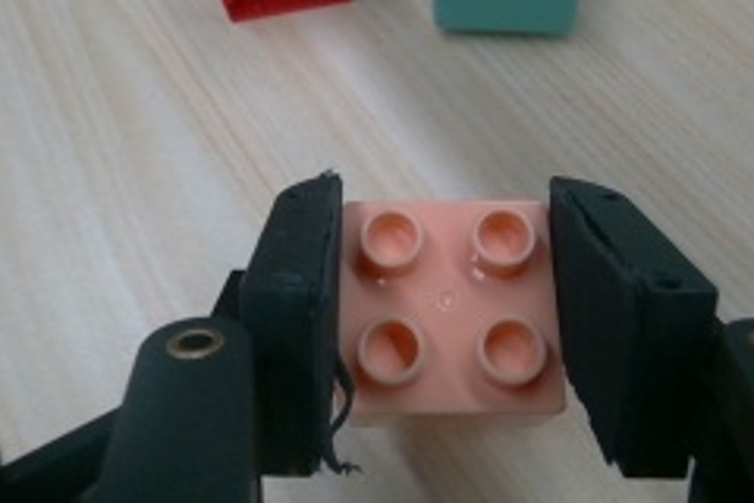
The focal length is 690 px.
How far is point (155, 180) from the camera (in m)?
0.154
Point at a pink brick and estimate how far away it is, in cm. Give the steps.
Location: (447, 309)
Edges: (453, 202), (453, 413)
Span in pixels = 413 − 202 = 211 px
Real span ≈ 3.0 cm
Distance = focal length × real span ÷ span in pixels = 690 × 3.0 ÷ 211 = 9.8 cm
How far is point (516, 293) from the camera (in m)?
0.096
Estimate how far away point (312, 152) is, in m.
0.153
